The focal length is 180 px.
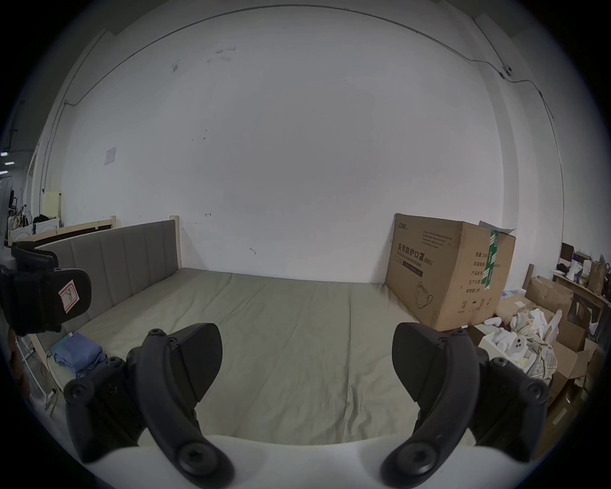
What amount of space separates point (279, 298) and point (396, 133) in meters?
1.294

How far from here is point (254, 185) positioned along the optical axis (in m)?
1.066

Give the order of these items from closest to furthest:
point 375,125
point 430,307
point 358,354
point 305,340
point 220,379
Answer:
point 220,379, point 358,354, point 305,340, point 430,307, point 375,125

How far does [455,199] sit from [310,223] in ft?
3.898

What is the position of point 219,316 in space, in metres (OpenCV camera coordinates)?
(-0.357, 0.299, 0.660)

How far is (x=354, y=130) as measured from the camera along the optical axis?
3.275ft

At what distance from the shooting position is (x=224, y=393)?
1.071 feet

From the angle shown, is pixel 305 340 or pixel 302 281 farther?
pixel 302 281

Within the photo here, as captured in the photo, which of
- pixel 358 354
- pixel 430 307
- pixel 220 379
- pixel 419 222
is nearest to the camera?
pixel 220 379

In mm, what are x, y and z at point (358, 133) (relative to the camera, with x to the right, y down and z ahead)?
(344, -725, 1002)

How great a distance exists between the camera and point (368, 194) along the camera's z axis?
3.569ft

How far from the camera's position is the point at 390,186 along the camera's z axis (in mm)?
1076

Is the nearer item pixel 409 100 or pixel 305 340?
pixel 305 340

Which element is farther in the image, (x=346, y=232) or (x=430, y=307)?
(x=346, y=232)

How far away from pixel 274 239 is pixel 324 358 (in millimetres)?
789

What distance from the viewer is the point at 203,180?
104.6 cm

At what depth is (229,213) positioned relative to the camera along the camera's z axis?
1096 mm

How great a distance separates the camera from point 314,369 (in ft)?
1.492

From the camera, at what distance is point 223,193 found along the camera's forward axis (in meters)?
1.070

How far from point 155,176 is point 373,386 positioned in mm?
1760

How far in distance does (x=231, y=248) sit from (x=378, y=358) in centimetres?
104.1

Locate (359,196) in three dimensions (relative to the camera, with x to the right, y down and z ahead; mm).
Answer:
(340, -308, 1090)

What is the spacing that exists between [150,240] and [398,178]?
161.0 centimetres
